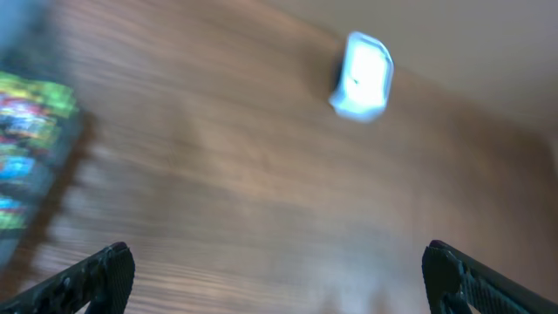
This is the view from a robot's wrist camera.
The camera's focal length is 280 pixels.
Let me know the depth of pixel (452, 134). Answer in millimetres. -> It's 694 millimetres away.
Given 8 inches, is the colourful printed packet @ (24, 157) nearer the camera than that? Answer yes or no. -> No
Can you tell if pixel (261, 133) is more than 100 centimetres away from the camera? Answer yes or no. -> No
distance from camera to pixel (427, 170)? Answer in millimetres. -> Roughly 624 millimetres from the viewpoint.
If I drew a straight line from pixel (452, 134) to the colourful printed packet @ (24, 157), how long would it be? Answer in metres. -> The distance is about 0.807 metres.
